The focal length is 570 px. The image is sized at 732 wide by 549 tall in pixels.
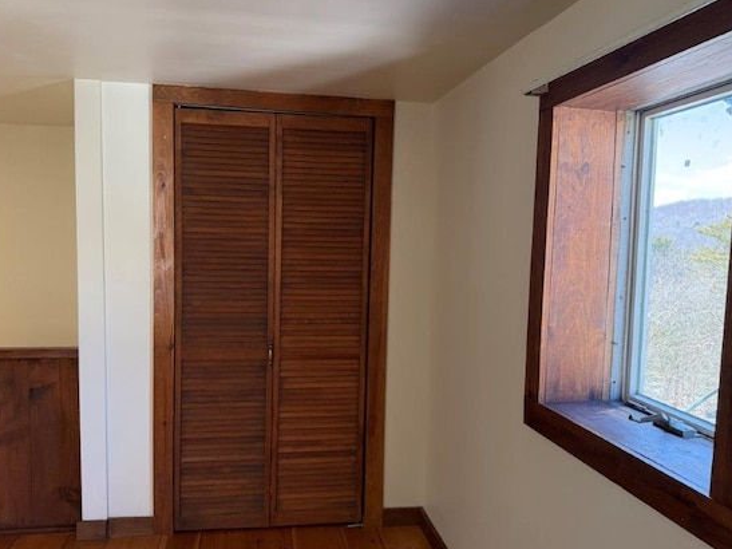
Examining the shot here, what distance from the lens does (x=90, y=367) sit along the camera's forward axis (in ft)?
8.26

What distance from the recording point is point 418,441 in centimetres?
283

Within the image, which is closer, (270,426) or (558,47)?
(558,47)

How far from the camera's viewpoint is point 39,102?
281 cm

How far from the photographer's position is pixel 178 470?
2623 mm

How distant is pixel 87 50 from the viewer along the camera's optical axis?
202 centimetres

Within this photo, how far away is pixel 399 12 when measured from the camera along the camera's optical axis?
162 centimetres

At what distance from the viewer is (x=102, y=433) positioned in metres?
2.55

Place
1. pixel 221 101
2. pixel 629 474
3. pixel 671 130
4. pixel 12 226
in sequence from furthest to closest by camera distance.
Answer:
1. pixel 12 226
2. pixel 221 101
3. pixel 671 130
4. pixel 629 474

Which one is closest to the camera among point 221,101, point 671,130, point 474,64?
point 671,130

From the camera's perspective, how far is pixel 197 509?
2654 millimetres

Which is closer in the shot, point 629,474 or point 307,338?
point 629,474

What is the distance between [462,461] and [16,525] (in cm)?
207

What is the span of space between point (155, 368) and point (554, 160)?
1.91 metres

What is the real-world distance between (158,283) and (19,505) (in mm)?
1237

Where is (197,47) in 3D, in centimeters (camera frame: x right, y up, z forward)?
(-58, 77, 197)

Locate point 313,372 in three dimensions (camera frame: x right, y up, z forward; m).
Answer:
(-0.25, -0.47, 2.72)

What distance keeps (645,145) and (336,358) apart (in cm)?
163

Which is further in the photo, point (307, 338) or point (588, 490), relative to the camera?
point (307, 338)

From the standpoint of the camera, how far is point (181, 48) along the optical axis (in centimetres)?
199

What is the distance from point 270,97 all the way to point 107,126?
722mm

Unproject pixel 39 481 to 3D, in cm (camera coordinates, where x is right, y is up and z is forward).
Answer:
(-152, -96, 260)

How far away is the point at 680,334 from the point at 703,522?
53 centimetres
